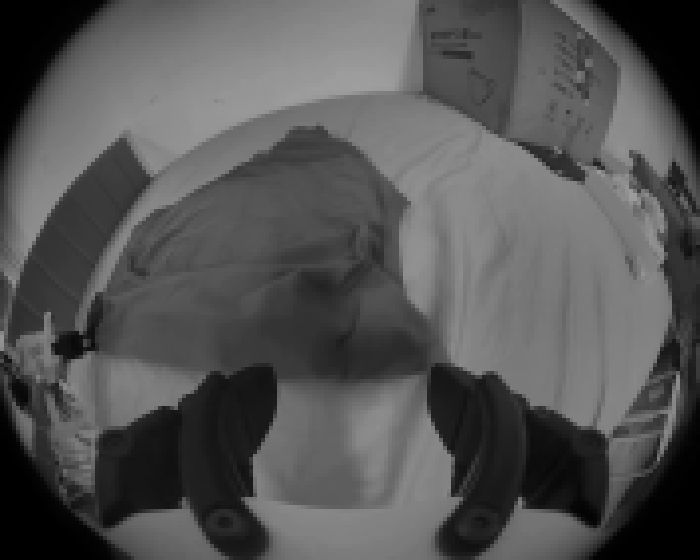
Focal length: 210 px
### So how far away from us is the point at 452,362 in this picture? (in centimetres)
13.9 cm

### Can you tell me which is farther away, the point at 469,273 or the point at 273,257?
the point at 273,257

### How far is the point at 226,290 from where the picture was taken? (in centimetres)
21.4 cm

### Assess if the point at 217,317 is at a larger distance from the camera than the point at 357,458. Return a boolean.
true

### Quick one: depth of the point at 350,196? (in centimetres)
25.0 cm

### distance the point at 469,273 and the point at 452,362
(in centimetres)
8.7 cm

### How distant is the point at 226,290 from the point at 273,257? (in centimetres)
7.1 cm

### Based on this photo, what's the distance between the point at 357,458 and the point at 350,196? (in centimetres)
27.3 cm

